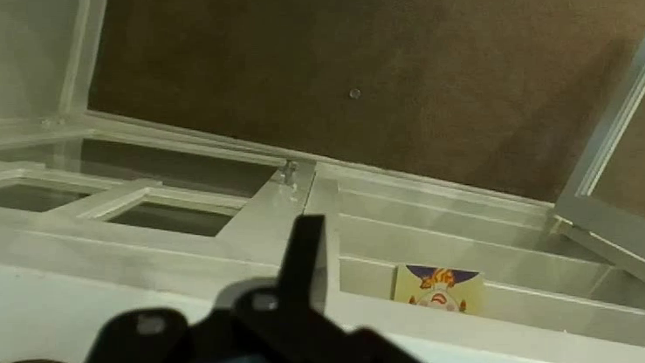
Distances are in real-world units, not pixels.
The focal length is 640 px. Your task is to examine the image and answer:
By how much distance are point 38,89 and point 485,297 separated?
0.912m

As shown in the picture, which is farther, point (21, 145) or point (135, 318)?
point (21, 145)

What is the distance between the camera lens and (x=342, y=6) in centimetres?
134.2

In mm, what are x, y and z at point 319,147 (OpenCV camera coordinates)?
(-6, -73, 1387)

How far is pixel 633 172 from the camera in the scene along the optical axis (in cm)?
119.9

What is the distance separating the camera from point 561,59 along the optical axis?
4.434 ft

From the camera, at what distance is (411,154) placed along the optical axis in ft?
4.546

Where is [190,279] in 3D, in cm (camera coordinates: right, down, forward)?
(-7.2, 5.4, 36.7)

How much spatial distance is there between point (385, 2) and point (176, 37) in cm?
44.5

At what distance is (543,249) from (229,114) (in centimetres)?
70.8

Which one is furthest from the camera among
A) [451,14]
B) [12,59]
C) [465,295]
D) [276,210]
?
[451,14]

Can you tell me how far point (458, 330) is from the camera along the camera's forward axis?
1.204 ft

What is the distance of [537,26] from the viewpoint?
134.2 centimetres

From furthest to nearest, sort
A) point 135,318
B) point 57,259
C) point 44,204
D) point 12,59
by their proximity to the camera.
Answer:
point 12,59
point 44,204
point 57,259
point 135,318

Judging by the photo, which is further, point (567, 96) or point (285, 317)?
point (567, 96)

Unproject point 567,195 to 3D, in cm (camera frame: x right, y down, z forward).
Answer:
(51.1, 2.9, 129.6)

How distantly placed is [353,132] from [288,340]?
4.210 feet

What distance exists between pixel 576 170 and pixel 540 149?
0.335 feet

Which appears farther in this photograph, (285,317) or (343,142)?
(343,142)

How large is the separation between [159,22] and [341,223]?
657mm

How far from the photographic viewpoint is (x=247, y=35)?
53.46 inches

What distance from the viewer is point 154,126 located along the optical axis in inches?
53.84

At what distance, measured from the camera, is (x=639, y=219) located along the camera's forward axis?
1.015 metres
